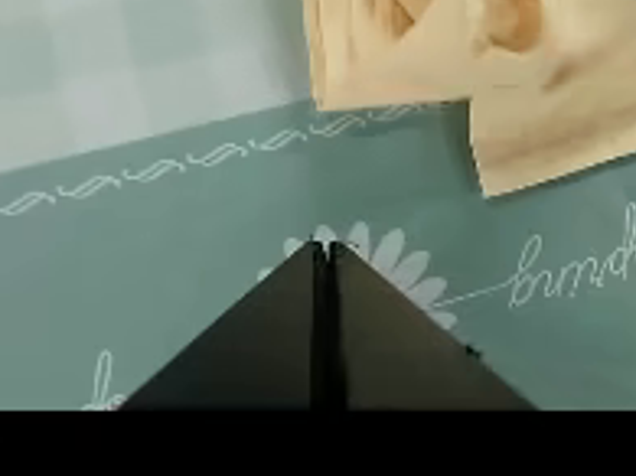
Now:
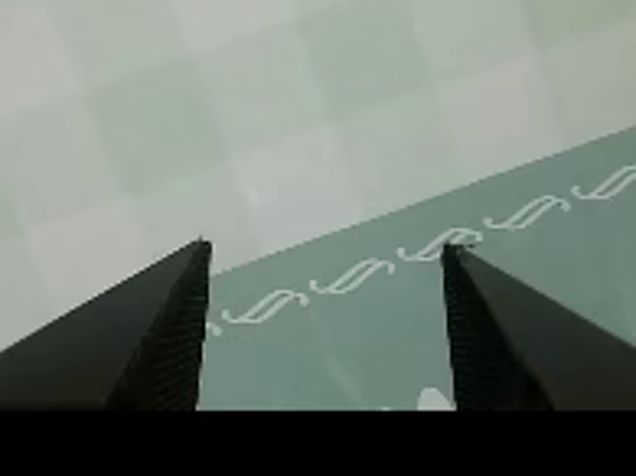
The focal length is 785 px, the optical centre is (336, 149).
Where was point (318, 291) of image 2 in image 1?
[253, 149]
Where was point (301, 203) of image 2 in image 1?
[247, 87]
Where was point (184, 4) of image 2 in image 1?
out of view
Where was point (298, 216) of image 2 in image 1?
[245, 96]
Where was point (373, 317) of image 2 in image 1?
[289, 172]
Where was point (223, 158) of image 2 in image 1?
[199, 51]
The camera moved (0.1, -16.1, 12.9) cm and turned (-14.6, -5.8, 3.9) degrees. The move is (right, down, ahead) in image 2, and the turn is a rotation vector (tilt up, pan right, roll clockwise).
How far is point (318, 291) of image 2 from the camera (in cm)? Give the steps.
Match in image 1: (253, 149)
Lens distortion: small
Corrected for the turn = (253, 149) rotated by (14.6, 5.8, -3.9) degrees = (325, -52)
Disparity in y = -52 − 291 = -343 px
Pixels from centre = -52 − 149 = -201 px
Depth = (focal length × move down − pixels from centre × move ahead) / disparity = (785 × (-16.1) − (-201) × 12.9) / (-343) = (-12638.5 − (-2592.9)) / (-343) = -10045.6 / (-343) = 29.3 cm
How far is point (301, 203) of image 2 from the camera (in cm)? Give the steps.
Match in image 1: (247, 87)
Lens distortion: small
Corrected for the turn = (247, 87) rotated by (14.6, 5.8, -3.9) degrees = (313, -118)
Disparity in y = -118 − 203 = -321 px
Pixels from centre = -118 − 149 = -267 px
Depth = (focal length × move down − pixels from centre × move ahead) / disparity = (785 × (-16.1) − (-267) × 12.9) / (-321) = (-12638.5 − (-3444.3)) / (-321) = -9194.2 / (-321) = 28.6 cm
